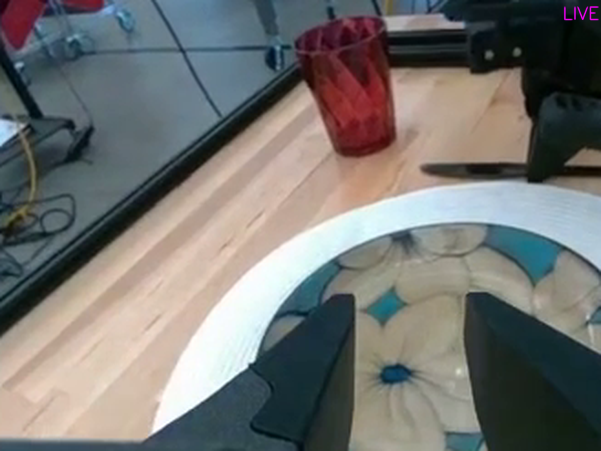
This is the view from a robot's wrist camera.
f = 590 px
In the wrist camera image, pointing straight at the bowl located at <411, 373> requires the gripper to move down.
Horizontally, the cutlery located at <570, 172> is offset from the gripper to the right.
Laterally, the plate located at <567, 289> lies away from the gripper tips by 11.5 cm to the right.
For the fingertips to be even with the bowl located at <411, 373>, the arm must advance 19.6 cm.
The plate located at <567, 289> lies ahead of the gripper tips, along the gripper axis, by 22.4 cm.
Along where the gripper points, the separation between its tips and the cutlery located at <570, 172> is 37.2 cm.
